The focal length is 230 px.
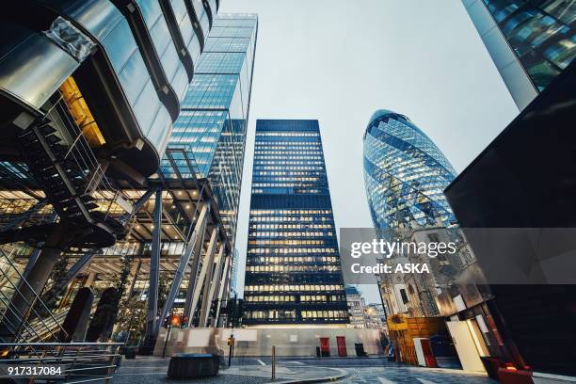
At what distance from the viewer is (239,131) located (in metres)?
55.1

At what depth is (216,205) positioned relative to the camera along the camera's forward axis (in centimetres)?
3059

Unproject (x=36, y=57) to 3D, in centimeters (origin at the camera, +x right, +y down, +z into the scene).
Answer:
(-942, -502, 877)

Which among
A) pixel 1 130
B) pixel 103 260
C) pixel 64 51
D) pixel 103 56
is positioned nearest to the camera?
pixel 1 130

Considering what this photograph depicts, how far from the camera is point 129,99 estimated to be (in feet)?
43.4

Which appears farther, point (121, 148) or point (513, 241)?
point (121, 148)

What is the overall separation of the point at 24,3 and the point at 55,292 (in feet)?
60.7

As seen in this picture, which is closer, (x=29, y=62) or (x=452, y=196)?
(x=452, y=196)

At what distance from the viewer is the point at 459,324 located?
38.8 feet

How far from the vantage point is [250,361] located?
18031mm

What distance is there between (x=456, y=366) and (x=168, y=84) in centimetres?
2502

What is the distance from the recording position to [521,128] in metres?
2.91

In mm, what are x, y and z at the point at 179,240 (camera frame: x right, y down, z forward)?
(-15943, 7109, 34344)

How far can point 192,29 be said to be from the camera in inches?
756

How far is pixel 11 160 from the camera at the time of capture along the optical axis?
43.5 feet

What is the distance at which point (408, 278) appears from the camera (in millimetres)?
53500

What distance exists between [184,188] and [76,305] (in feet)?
53.9

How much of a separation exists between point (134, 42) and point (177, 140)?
2120cm

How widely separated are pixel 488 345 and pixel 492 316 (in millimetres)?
3480

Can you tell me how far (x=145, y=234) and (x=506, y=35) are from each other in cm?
3844

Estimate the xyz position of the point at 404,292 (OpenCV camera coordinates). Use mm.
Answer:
(29022, 25027, 58469)

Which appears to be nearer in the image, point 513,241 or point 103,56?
point 513,241

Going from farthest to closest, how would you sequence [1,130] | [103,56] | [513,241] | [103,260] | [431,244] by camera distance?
[103,260], [103,56], [1,130], [431,244], [513,241]
